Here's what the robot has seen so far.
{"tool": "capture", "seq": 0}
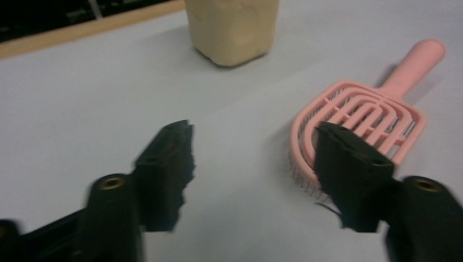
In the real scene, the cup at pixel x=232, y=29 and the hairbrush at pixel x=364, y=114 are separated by 141 millimetres, point to point.
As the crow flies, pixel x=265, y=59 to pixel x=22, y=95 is 261 millimetres.
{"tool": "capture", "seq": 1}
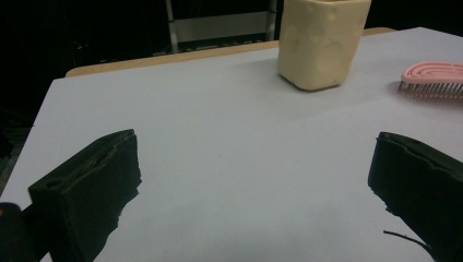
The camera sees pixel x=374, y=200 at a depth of 184 millimetres.
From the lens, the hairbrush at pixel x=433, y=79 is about 287 millimetres away.
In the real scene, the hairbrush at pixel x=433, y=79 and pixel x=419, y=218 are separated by 304 millimetres, point to point.
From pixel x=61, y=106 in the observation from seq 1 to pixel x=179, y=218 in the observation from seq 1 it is 229 millimetres.
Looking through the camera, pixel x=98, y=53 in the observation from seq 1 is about 1633 millimetres away.
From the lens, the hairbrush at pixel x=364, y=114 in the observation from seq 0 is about 183 millimetres away.
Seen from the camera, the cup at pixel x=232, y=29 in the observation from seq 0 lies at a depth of 228 millimetres.
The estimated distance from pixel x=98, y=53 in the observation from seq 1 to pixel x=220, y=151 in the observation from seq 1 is 1765 millimetres.
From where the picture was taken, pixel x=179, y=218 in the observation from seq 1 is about 172 millimetres away.
